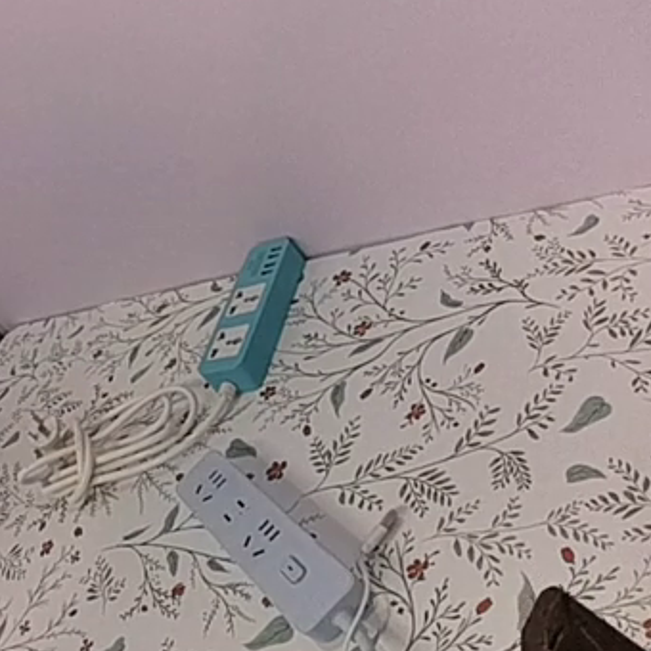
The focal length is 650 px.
**If the photo is revealed on screen with a downward wipe, which of the plug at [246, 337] or the switch shows up first?
A. the plug
B. the switch**
A

**Looking from the bottom of the picture upward, is the plug seen later than the switch?
A. yes
B. no**
A

